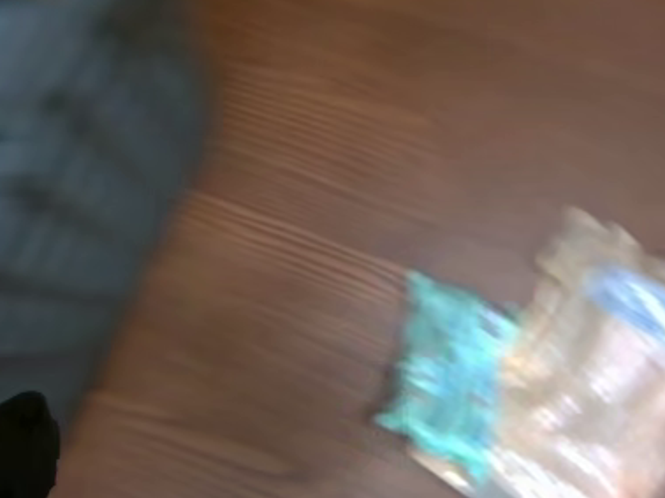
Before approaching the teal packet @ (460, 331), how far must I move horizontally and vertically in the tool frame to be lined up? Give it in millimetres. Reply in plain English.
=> To center the teal packet @ (460, 331) on the tool axis, the gripper moves 84 millimetres right and 170 millimetres down.
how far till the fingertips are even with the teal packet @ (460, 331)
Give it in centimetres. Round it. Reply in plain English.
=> The axial distance from the jaws to the teal packet @ (460, 331) is 26 centimetres.
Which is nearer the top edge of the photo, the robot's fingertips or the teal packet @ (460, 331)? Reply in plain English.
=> The teal packet @ (460, 331) is nearer the top of the photo than the robot's fingertips.
